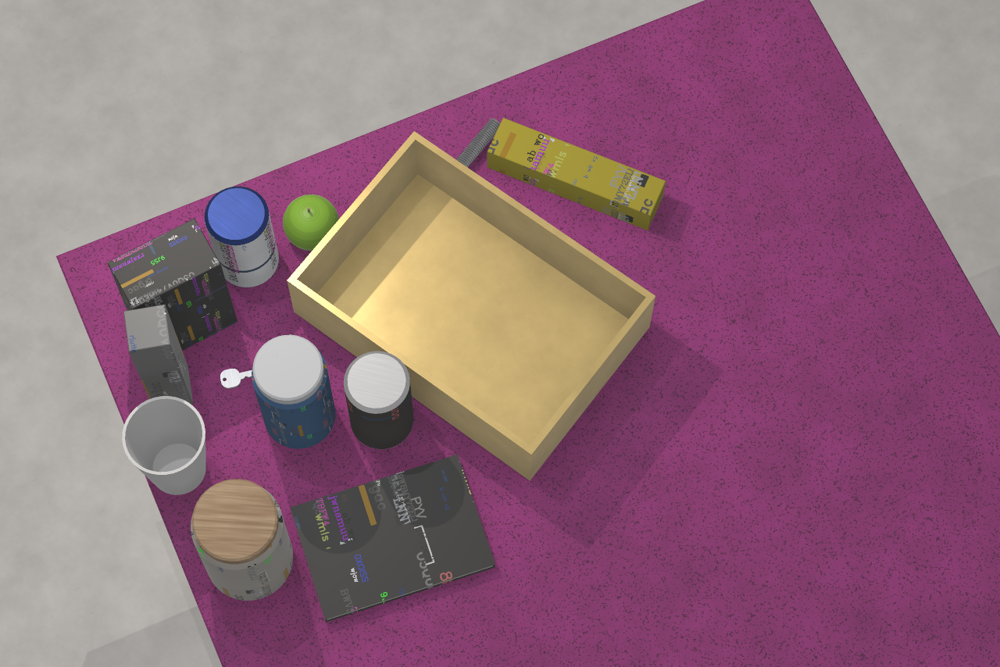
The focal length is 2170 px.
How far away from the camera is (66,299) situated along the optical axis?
3.12 metres

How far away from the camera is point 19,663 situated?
2926 mm

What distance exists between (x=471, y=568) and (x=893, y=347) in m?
0.51

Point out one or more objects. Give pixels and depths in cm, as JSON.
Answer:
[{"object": "box", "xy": [575, 173], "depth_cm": 232.7}]

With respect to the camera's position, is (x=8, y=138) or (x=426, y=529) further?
(x=8, y=138)

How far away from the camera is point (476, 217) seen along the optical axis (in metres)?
2.35

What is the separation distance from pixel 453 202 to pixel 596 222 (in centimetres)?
15.6

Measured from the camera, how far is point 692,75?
95.17 inches

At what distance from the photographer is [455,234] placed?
234.2 centimetres

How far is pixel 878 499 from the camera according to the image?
2.24 metres

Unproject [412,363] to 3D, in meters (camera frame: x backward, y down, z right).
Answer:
(-2.198, 0.030, -0.088)

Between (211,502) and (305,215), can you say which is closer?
(211,502)

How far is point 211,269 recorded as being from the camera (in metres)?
2.16

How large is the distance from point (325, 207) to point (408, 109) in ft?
3.12

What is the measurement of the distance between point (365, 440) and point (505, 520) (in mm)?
166

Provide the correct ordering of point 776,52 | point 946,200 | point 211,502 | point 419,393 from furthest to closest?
point 946,200, point 776,52, point 419,393, point 211,502

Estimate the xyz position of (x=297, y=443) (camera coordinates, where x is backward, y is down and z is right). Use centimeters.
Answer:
(-223.3, 11.3, -20.8)

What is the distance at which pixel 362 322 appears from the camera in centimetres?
230.5
